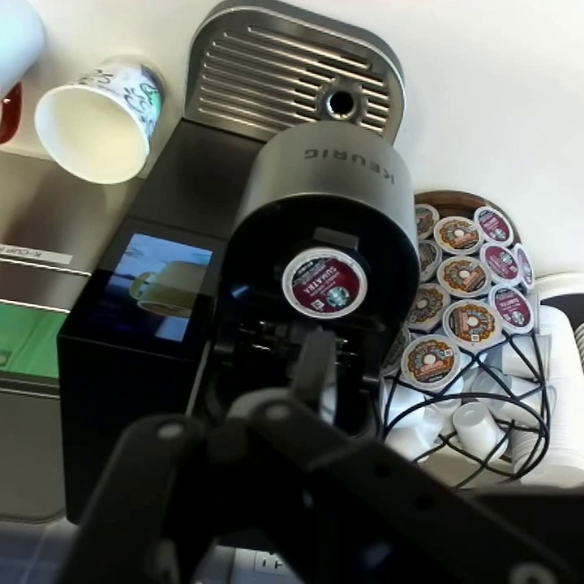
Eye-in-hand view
**Question:** To reach the maroon printed lid at (324, 282) starting at the stacked brown-and-orange-lidded pods at (472, 322), which would be the wrong way to move in the image, left or right?
**Answer:** right

**Question:** Of the maroon printed lid at (324, 282) or the stacked brown-and-orange-lidded pods at (472, 322), which would a left-moving sweep hit last?
**Answer:** the maroon printed lid

